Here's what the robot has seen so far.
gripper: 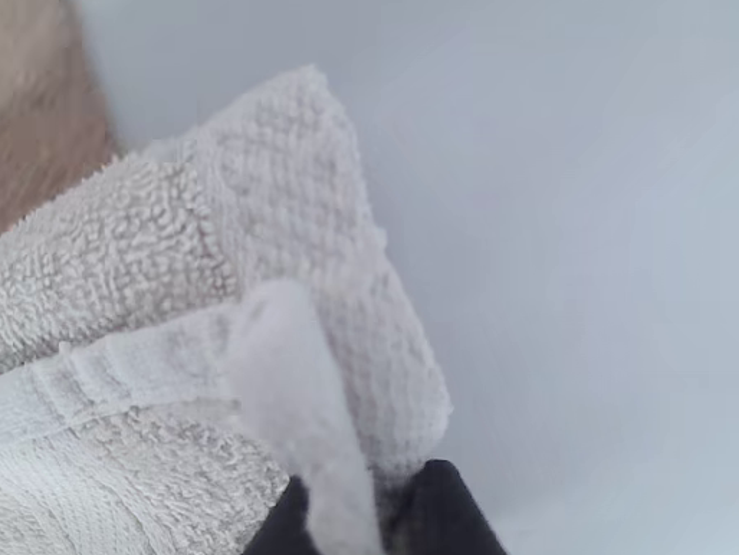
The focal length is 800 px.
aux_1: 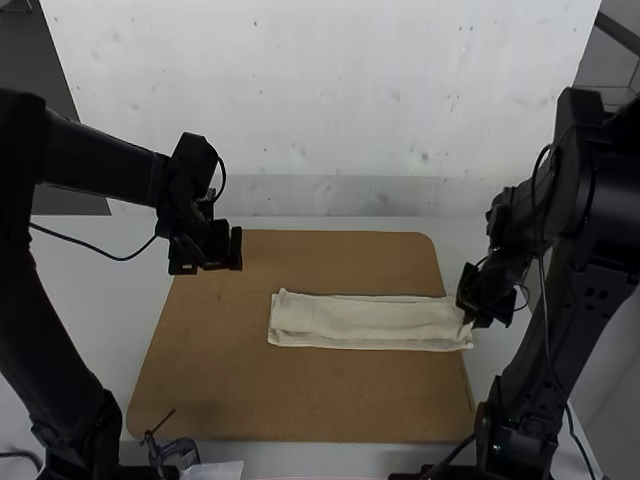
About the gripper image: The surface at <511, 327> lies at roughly 12 centimeters from the camera.
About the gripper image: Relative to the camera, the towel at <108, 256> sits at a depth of 11 centimeters.
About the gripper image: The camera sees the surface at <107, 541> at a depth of 12 centimeters.
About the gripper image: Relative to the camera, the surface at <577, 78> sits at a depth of 11 centimeters.
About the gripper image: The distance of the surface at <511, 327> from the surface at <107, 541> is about 8 centimeters.
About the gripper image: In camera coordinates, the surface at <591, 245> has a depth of 11 centimeters.
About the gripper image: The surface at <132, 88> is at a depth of 12 centimeters.
